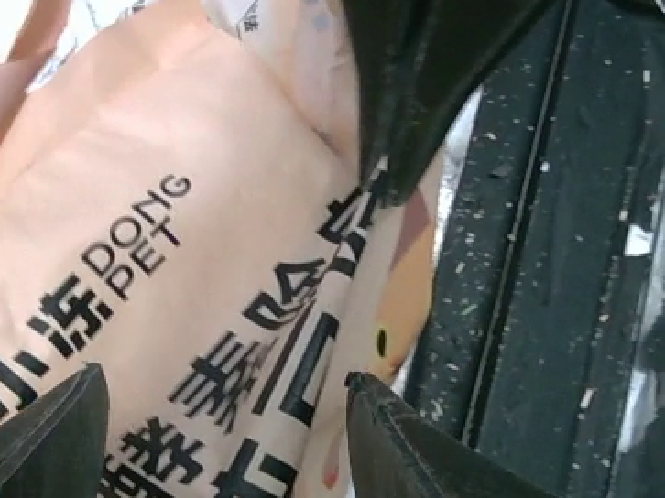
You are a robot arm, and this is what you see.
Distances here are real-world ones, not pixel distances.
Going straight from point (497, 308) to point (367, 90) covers 8.5 in.
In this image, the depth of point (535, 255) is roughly 13.5 in.
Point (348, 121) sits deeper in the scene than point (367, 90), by 1.6 in.
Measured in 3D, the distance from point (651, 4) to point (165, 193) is 12.4 in.
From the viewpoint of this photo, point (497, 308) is 13.4 in away.
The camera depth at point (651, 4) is 15.1 in.
